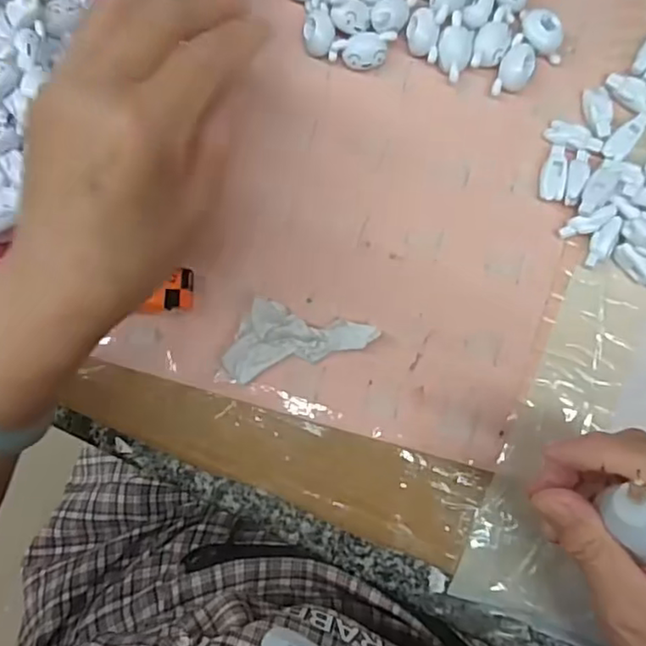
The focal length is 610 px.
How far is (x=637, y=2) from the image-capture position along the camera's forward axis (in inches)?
13.63

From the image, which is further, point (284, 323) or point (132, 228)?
point (284, 323)

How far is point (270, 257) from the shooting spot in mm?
338

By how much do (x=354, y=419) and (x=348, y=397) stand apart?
0.012m

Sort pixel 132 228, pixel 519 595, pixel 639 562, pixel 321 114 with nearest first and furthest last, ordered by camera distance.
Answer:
pixel 132 228 → pixel 639 562 → pixel 519 595 → pixel 321 114

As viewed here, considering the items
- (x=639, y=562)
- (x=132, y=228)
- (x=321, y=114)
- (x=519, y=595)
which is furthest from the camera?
(x=321, y=114)

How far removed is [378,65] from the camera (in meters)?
0.343

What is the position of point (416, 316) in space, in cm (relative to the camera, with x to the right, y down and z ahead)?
(5.0, -0.3, 33.2)

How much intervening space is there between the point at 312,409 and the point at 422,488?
0.233ft

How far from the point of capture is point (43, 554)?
0.428m

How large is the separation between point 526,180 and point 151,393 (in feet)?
0.773

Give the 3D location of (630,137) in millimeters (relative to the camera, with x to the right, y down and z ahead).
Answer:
(160, -96, 331)

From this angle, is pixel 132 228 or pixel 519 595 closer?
pixel 132 228

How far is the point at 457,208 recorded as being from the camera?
34.0cm

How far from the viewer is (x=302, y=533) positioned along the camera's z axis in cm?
33.0

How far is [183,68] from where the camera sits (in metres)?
0.217

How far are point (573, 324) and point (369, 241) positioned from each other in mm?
116

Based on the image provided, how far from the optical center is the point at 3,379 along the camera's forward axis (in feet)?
0.768

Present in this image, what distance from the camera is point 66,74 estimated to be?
8.50 inches

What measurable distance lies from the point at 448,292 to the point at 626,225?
0.309 ft

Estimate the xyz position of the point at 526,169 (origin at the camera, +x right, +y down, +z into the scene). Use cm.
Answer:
(10.9, -8.3, 34.0)

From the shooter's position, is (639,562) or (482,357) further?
(482,357)

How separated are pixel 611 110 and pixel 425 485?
220 millimetres
